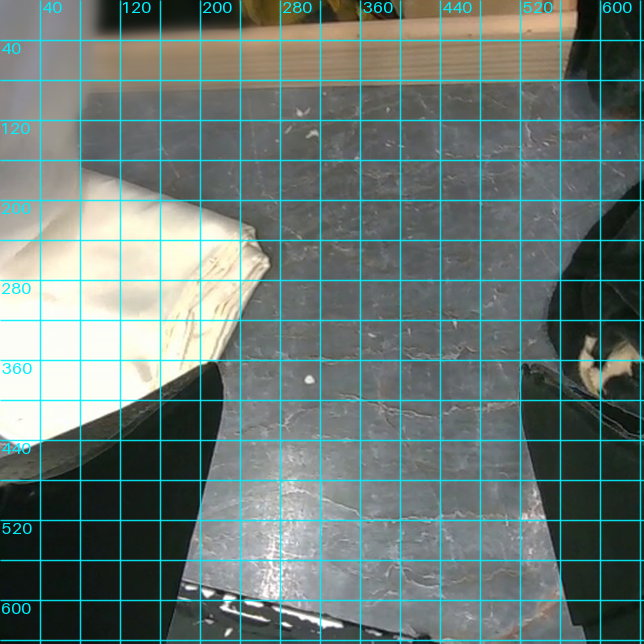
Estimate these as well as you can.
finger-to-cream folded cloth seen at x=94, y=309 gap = 347 mm.
